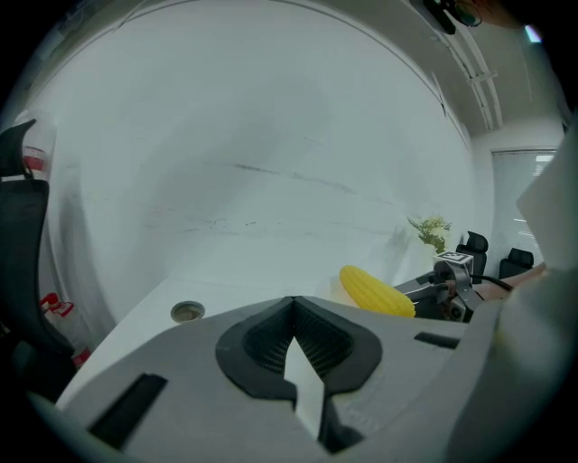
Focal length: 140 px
Range to pixel (x=339, y=109)? Roughly is fine.

33 cm

closer to camera: pixel (x=335, y=257) or pixel (x=188, y=177)?

Pixel (x=188, y=177)

I'd like to know the distance between pixel (x=315, y=269) and pixel (x=357, y=250). Roughly is fine.

15 cm

Tell me how far into the scene pixel (x=397, y=152) sits, measured from the camera. Roughly is fine.

41 cm

So is pixel (x=357, y=250) further from the camera than 70 cm, would you say? (Y/N)

N

Check whether the distance from the camera to pixel (x=315, y=269) is below 20 cm. (Y/N)

N

Give an estimate of the distance between pixel (x=339, y=109) and pixel (x=397, y=152). Roughly is fine.

29 cm

